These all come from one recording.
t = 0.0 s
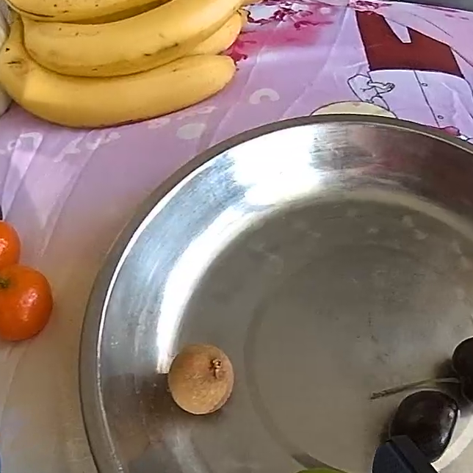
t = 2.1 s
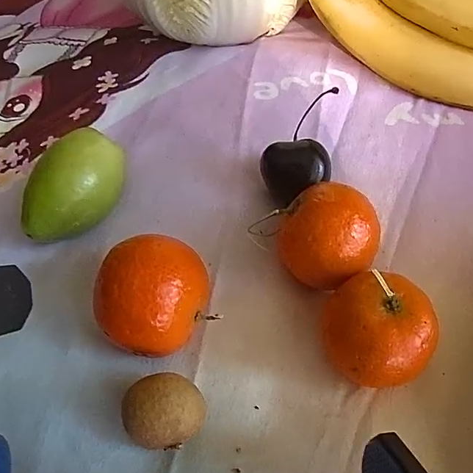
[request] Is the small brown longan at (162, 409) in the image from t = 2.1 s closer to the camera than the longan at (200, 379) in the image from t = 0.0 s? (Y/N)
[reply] Y.
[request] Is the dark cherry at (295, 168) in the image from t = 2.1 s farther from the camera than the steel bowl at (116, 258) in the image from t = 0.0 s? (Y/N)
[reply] N.
